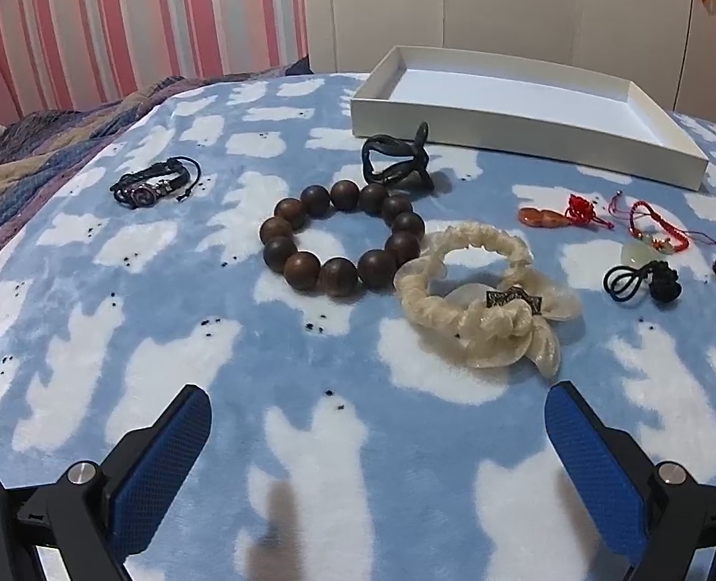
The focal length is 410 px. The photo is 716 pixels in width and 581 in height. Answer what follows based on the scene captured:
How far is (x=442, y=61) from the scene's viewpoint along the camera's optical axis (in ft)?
1.57

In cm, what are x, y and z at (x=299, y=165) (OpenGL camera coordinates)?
(-4.6, 9.9, -31.0)

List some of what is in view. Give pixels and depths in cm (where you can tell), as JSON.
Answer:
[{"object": "red knot charm", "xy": [572, 216], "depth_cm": 24.5}, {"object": "empty white tray", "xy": [527, 136], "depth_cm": 30.0}, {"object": "brown bead bracelet", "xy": [339, 239]}, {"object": "cream scrunchie", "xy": [480, 296]}, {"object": "dark cord bracelet", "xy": [154, 180]}]

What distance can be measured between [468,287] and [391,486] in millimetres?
102

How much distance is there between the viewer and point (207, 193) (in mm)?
289

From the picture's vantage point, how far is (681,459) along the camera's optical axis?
4.91 inches

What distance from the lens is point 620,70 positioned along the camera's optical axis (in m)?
0.95

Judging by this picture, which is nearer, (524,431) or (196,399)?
(196,399)

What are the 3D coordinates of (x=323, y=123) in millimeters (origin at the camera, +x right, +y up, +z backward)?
(-34, 159, -367)

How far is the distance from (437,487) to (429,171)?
0.753 ft

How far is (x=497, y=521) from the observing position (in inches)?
4.89

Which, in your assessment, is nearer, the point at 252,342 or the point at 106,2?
the point at 252,342

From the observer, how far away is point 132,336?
0.19 m

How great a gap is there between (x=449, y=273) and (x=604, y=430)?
143 mm

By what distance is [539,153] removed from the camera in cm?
30.7

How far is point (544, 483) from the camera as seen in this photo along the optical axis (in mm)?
132

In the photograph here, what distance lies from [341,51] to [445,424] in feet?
3.94

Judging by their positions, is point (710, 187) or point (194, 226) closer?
point (194, 226)
